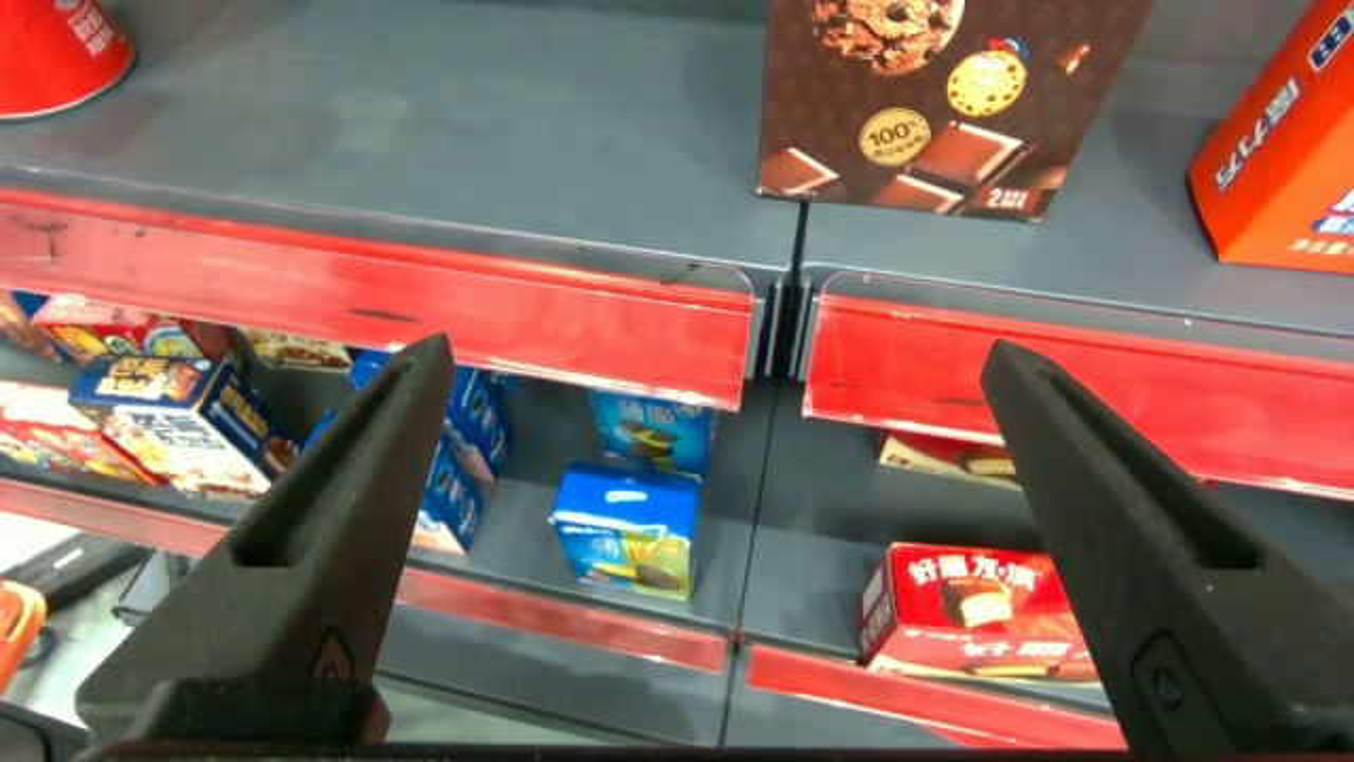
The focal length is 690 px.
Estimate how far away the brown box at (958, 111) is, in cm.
18.4
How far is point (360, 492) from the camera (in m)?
0.084
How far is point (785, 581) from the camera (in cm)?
56.8
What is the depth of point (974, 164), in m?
0.203
